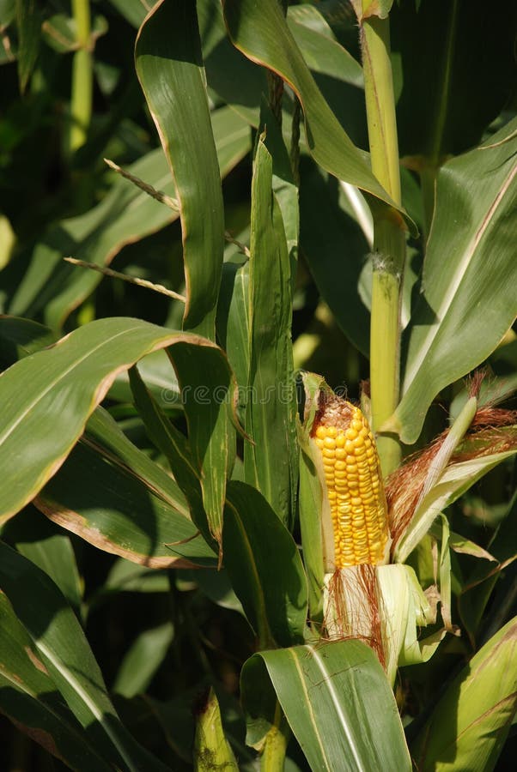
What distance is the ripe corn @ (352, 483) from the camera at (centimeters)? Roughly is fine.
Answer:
Roughly 106cm.
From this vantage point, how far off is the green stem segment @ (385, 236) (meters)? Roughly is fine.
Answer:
1.13m, roughly.
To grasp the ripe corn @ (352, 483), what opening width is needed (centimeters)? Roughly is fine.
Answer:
Maybe 5cm.
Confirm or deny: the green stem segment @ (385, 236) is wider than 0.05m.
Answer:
no
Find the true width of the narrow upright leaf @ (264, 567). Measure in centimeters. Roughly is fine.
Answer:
About 6cm, judging by the image.
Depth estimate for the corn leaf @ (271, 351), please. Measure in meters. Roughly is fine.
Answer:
1.04m, roughly.
